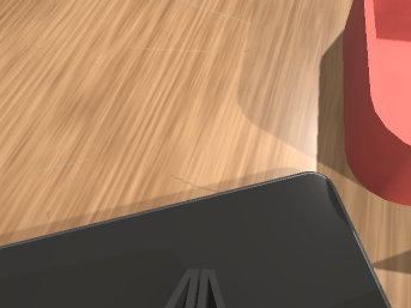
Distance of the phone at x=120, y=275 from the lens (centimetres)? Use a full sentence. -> The phone at x=120, y=275 is at a depth of 13.3 cm.
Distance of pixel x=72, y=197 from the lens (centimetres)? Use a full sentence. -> Pixel x=72, y=197 is at a depth of 16.0 cm.
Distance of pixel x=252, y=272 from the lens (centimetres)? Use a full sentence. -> Pixel x=252, y=272 is at a depth of 13.0 cm.
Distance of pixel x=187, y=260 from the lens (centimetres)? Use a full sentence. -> Pixel x=187, y=260 is at a depth of 13.4 cm.
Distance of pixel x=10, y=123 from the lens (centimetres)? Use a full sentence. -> Pixel x=10, y=123 is at a depth of 18.3 cm.
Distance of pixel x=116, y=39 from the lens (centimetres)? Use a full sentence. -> Pixel x=116, y=39 is at a depth of 20.9 cm.
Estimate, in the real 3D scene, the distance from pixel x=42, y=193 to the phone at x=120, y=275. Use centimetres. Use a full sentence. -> The 3D distance between pixel x=42, y=193 and the phone at x=120, y=275 comes to 5.5 cm.
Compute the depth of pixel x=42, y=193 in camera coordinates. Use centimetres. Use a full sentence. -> The camera's distance to pixel x=42, y=193 comes out to 16.1 cm.
